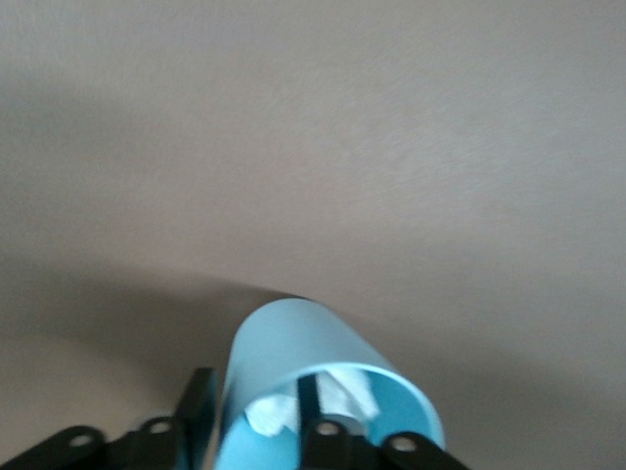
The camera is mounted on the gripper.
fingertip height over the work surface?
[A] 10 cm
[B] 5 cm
B
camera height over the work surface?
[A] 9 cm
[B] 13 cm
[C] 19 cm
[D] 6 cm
C
